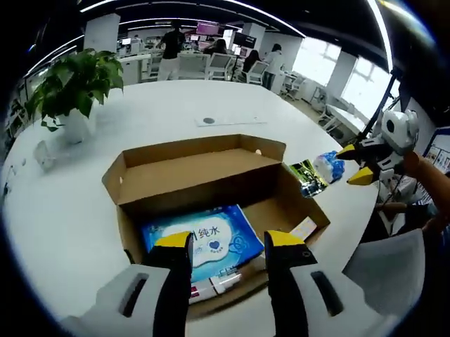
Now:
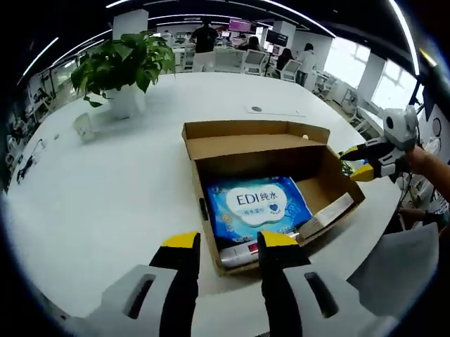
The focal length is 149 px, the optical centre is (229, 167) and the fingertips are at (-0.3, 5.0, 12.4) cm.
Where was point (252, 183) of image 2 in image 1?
[191, 218]
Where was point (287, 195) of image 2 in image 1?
[232, 227]
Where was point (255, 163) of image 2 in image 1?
[193, 197]
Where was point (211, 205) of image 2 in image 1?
[145, 247]
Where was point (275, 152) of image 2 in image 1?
[215, 182]
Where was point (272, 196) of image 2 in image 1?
[213, 231]
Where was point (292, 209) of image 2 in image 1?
[239, 243]
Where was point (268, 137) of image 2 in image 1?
[217, 156]
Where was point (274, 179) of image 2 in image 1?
[217, 210]
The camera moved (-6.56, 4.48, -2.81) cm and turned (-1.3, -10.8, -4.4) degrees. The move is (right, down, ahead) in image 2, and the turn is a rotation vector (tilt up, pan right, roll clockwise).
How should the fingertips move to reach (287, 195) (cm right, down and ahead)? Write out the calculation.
In image 1: (232, 227)
Lens distortion: too large to triangulate
Depth ≈ 26.0 cm
Right of the camera ≈ 10.7 cm
Down from the camera ≈ 5.3 cm
From the fingertips = (right, down, depth) - fingertips = (10.7, 5.3, 26.0) - (-0.3, 5.0, 12.4) = (11.0, 0.3, 13.6) cm
Between the fingers? no
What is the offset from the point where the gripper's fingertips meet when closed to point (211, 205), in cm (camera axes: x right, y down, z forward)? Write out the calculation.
In image 1: (145, 247)
Lens distortion: too large to triangulate
Depth ≈ 21.3 cm
Right of the camera ≈ -2.7 cm
Down from the camera ≈ 5.6 cm
From the fingertips = (right, down, depth) - fingertips = (-2.7, 5.6, 21.3) - (-0.3, 5.0, 12.4) = (-2.4, 0.6, 8.9) cm
Between the fingers? no
